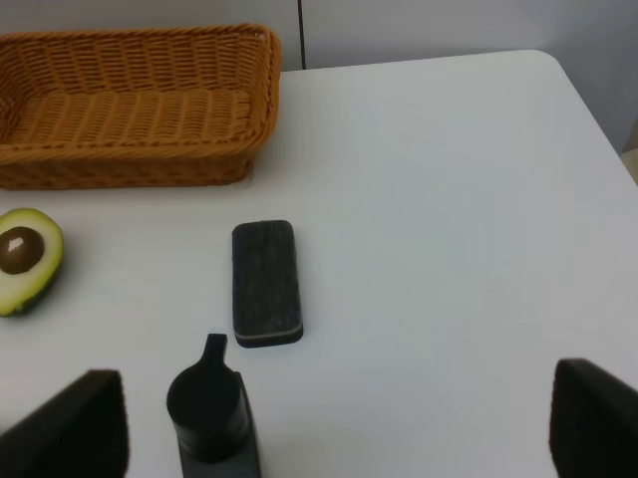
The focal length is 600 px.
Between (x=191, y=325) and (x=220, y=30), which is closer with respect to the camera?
(x=191, y=325)

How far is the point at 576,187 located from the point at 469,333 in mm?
185

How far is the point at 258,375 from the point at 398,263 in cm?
14.2

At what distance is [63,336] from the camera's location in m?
0.442

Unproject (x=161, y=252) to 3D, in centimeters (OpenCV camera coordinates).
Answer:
(-12.7, 0.7, 49.2)

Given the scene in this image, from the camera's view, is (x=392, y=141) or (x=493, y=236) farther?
(x=392, y=141)

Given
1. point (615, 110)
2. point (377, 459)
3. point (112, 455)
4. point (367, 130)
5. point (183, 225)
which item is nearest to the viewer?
point (112, 455)

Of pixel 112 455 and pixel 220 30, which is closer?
pixel 112 455

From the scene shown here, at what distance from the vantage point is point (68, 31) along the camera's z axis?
1.972ft

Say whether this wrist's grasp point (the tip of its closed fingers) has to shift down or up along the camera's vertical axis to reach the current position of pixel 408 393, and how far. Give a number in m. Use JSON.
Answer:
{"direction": "down", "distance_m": 0.069}

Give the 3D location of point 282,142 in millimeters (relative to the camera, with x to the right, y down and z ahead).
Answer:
(-34, -97, 580)

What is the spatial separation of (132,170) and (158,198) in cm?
3.5

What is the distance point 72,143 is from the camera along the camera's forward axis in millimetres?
483

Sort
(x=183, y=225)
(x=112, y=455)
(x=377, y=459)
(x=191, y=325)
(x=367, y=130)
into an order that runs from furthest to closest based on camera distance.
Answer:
(x=367, y=130) > (x=183, y=225) > (x=191, y=325) > (x=377, y=459) > (x=112, y=455)

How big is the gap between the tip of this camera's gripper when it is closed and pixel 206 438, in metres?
0.149

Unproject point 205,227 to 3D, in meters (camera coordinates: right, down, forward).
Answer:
(-0.095, -0.014, 0.509)

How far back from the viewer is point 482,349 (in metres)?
0.419

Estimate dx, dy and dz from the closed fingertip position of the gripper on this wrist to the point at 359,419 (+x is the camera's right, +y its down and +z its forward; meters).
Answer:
(0.022, 0.083, 0.269)

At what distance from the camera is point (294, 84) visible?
25.36 inches

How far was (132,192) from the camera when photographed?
21.30 inches

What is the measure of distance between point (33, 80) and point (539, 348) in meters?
0.554

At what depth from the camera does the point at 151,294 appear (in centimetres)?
46.4

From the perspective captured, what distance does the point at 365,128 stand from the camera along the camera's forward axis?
58.9 cm

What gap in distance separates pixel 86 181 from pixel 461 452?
0.378 meters

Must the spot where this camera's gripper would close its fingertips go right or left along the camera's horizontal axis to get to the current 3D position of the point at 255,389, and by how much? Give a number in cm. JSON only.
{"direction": "left", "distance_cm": 4.6}

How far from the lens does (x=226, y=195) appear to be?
1.752ft

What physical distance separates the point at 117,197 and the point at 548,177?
1.251 ft
